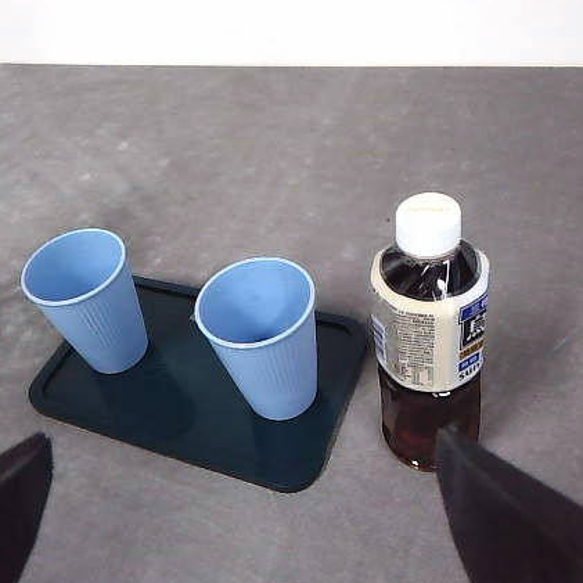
Question: Give the straight-line distance between the bottle at (431, 276) and the tool tip.
A. 21 cm B. 13 cm
Answer: A.

Question: How much does the wrist need to advance for the fingertips to be even with the tray at (175, 406)?
A. 33 cm B. 22 cm
Answer: A.

Question: What's the left-right separation from the fingertips to the tray at (175, 406)?
A. 6 cm to the right B. 6 cm to the left
Answer: B.

